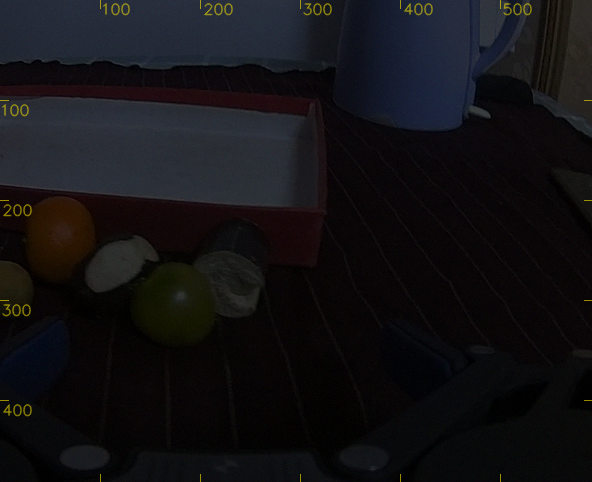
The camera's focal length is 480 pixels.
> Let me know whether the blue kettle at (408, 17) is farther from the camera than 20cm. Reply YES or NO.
YES
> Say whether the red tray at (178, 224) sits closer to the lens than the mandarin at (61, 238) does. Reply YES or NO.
NO
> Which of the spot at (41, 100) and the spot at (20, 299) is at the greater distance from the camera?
the spot at (41, 100)
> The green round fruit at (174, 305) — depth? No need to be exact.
18cm
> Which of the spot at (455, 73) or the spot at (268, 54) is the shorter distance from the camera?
the spot at (455, 73)
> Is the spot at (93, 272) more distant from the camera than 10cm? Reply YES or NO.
YES
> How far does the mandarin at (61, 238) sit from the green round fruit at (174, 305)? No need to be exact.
7cm
